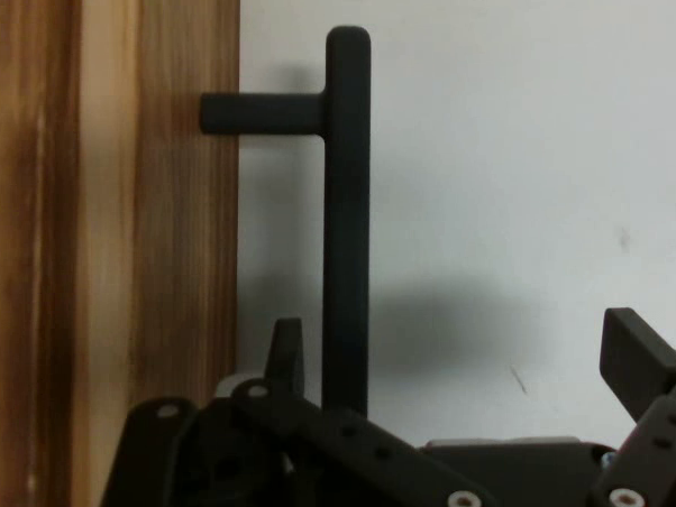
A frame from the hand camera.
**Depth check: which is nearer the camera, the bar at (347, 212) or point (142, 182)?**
Going with point (142, 182).

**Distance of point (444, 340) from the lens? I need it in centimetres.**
Its depth is about 27.9 centimetres.

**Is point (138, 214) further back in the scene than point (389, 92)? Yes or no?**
No.

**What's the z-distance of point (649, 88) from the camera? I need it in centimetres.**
That's 27.4 centimetres.

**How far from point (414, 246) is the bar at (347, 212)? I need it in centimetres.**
About 7.7 centimetres apart.

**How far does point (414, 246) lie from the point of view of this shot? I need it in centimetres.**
Its depth is about 28.2 centimetres.

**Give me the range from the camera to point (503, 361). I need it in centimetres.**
Depth: 27.6 centimetres.

